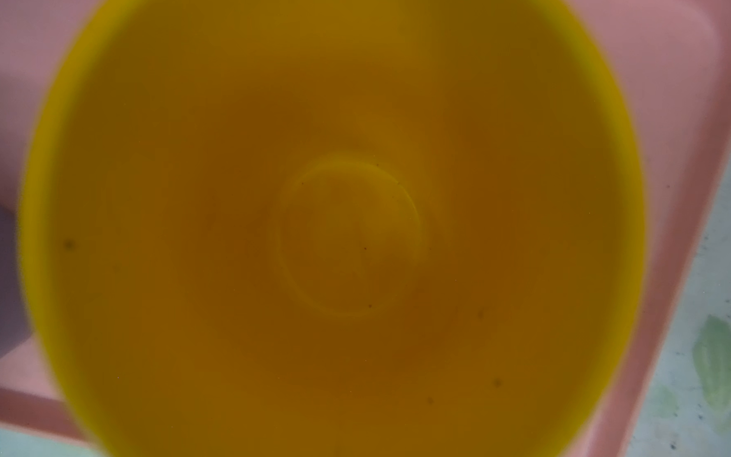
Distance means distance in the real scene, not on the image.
1. Tell me how far it is between pixel (681,200) and pixel (678,181). Reply in plain English.
It's about 0.9 cm.
2. i need the depth for pixel (681,200)
Reply in plain English.
Estimated at 14.5 cm.
3. Please estimate how far pixel (659,198) lies from pixel (653,409). Reply in plain English.
11.1 cm
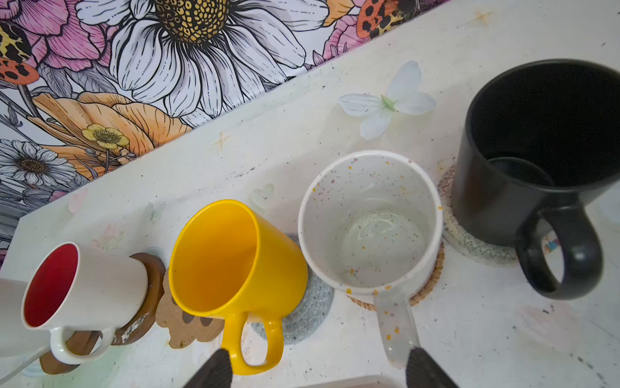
4. Tell me how far it is between pixel (570,41) and pixel (322,230). Reply in plain English.
It's about 31.1 cm.
5. i need the depth for pixel (611,225)
Reply in plain English.
Estimated at 18.6 cm.
6. Please estimate how far pixel (211,222) lies from pixel (265,349). Reply in plain English.
13.3 cm
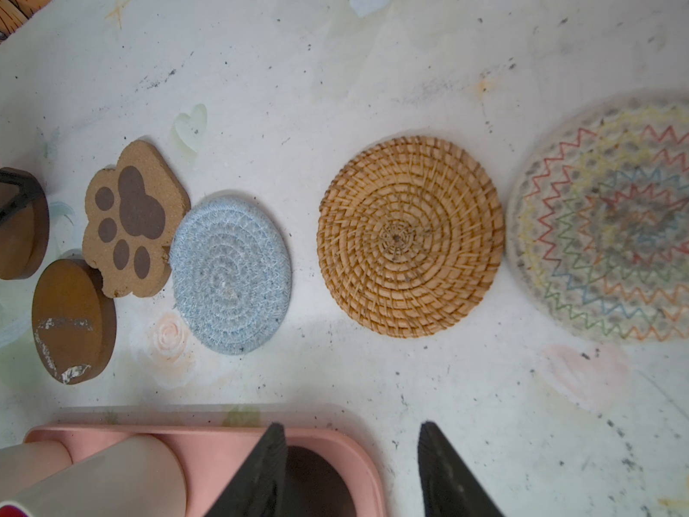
7. Tell me how far it is between pixel (658,306) and pixel (215,32). Reply in plain English.
It's about 31.3 cm.
8. i need the depth for pixel (658,306)
Reply in plain English.
Estimated at 12.6 cm.
9. Please estimate how far pixel (392,79) lies from pixel (210,193). Reply in plain English.
15.0 cm
